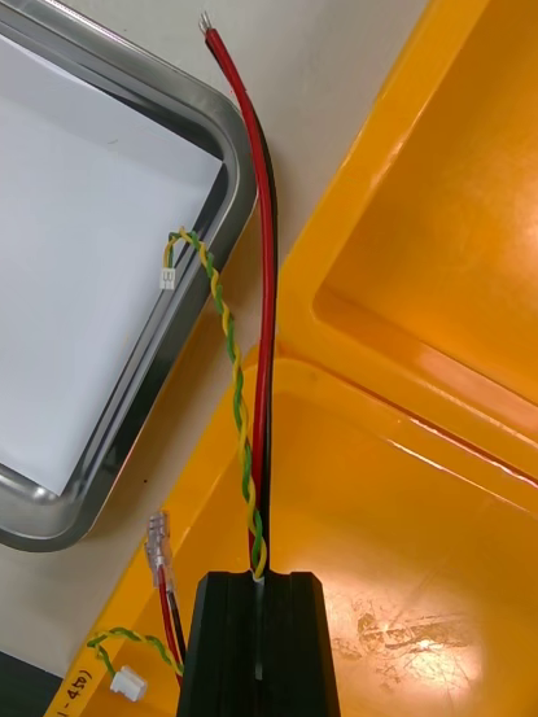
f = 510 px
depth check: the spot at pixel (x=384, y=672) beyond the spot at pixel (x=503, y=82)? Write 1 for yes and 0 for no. 1
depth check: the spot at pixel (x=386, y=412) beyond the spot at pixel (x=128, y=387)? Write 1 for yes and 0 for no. 0
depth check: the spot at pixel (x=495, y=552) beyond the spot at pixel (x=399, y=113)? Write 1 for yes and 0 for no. 1
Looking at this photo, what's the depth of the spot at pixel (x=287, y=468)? 29.1 cm
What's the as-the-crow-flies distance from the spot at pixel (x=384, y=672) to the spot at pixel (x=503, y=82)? 34.8 cm
